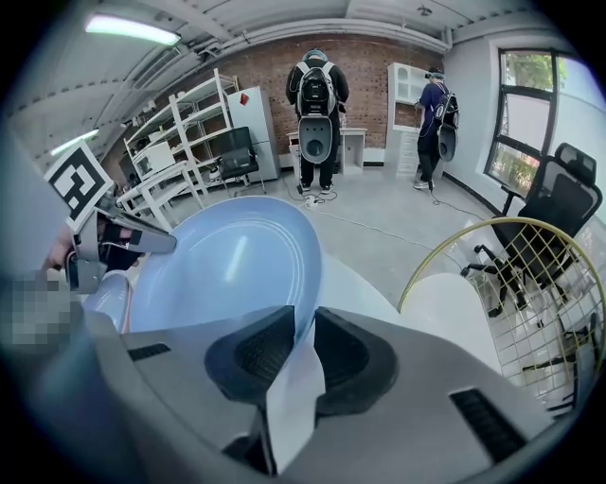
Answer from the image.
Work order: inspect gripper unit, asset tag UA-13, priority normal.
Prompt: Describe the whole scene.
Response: A gripper with dark jaws is in the foreground, near a blue plate and a gold wire basket. Behind them, two people wearing backpacks stand in a room with a brick wall. There are also white shelves, black office chairs and a window on the right.

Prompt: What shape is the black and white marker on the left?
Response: The marker is square.

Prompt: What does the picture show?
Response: It shows a wide-angle view past a gripper, with a blue plate and a gold wire basket nearby and two people with backpacks further back in the room.

Prompt: Say how far the blue plate near (222, 261) is from pixel (406, 245).
Response: I get 48.1 inches.

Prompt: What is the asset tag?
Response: The asset tag is UA-13.

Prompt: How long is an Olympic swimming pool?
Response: An Olympic swimming pool is 50 metres long.

